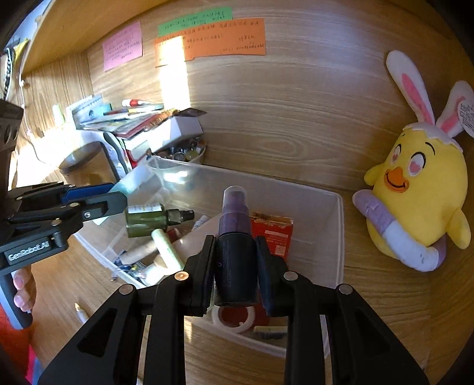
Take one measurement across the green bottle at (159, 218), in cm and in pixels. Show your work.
Real size ≈ 3.1 cm
Endpoints: (158, 203), (161, 229)
Size in the image = √((161 − 158)² + (229 − 203)²) = 26 px
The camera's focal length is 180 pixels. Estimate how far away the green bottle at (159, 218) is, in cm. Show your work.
Distance from the camera = focal length × real size ÷ size in the image = 180 × 3.1 ÷ 26 = 21.5 cm
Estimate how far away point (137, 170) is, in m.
0.223
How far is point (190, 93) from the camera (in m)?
0.283
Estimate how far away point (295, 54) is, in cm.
18.8
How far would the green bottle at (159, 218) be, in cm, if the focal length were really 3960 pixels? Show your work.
Distance from the camera = focal length × real size ÷ size in the image = 3960 × 3.1 ÷ 26 = 472.2 cm
